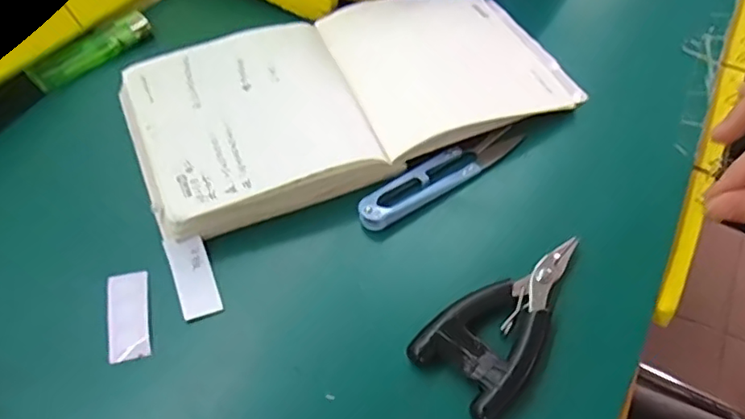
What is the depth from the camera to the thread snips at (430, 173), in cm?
32.2
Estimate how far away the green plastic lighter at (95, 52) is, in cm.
36.1
